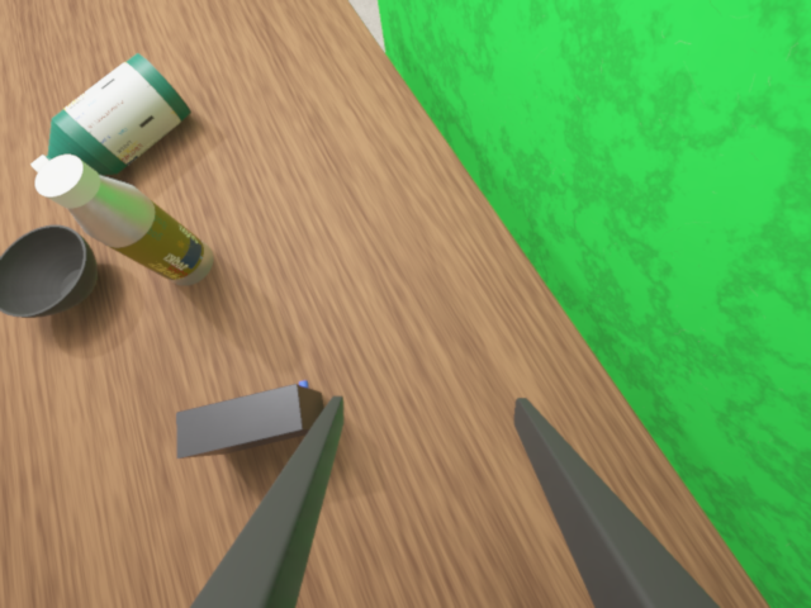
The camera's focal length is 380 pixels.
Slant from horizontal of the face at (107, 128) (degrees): 55
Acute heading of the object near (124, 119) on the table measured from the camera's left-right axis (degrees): 48
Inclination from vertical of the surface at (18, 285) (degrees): 31
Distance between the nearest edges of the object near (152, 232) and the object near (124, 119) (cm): 10.3
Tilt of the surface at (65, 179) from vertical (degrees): 90
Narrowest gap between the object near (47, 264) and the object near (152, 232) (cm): 4.2
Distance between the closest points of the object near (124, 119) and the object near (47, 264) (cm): 5.1
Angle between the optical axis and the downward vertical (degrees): 20
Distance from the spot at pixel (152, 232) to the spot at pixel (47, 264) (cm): 16.0
